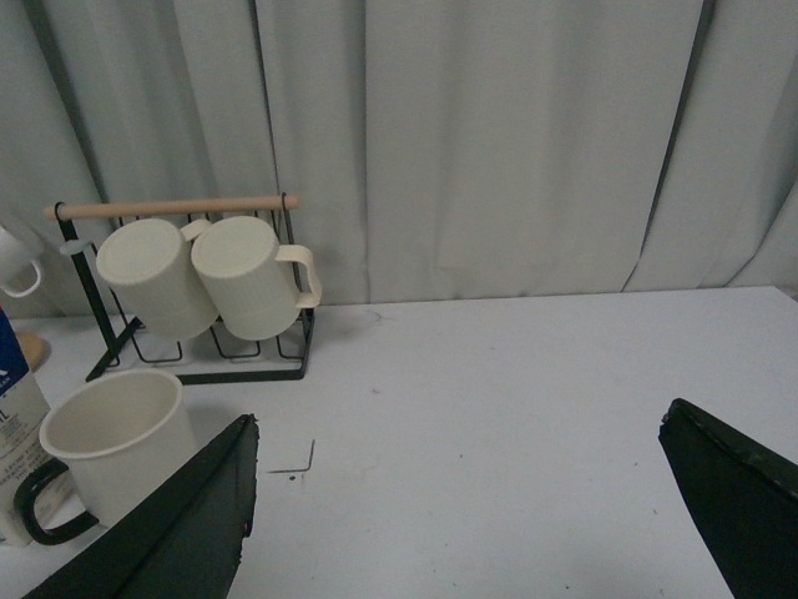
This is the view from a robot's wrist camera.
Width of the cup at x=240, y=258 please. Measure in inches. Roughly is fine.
4
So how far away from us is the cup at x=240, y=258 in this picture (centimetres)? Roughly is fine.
43
